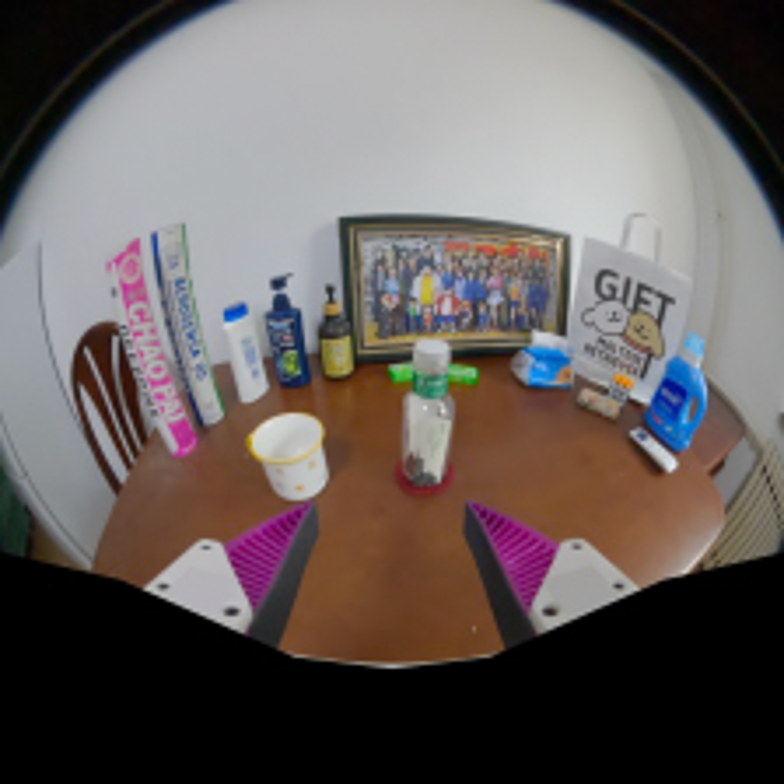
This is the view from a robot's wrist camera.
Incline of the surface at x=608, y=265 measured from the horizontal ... 88°
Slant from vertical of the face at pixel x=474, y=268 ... 10°
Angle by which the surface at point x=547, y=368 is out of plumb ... 16°
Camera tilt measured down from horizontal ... 34°
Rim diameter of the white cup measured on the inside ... 86mm
